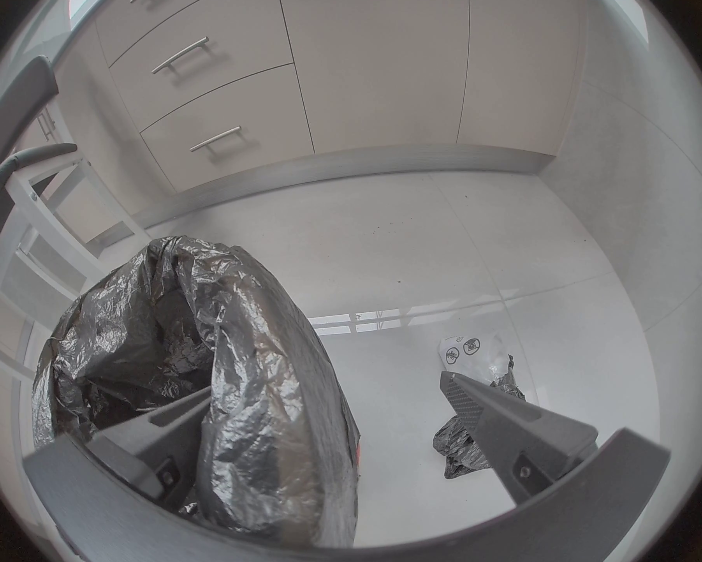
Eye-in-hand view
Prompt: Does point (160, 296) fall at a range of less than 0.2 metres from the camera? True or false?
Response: True.

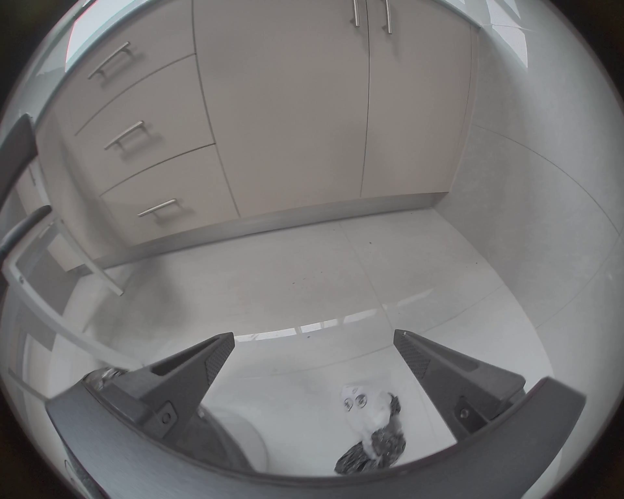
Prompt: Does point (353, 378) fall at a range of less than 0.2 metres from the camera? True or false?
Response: False.

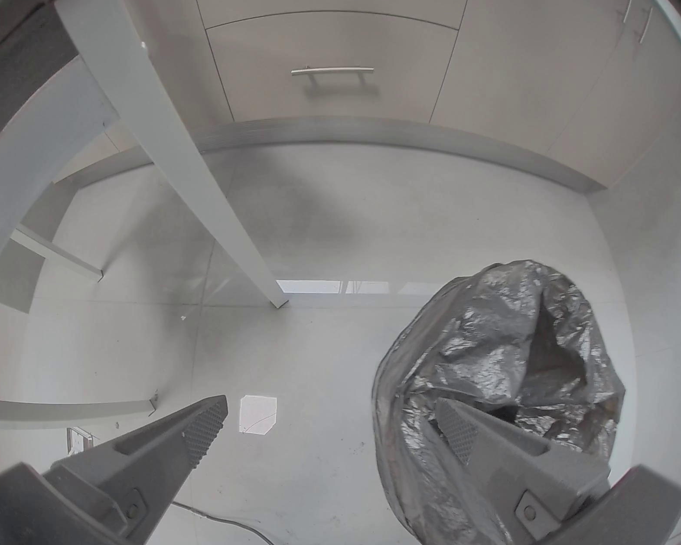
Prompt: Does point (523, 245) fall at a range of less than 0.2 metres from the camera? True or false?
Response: False.

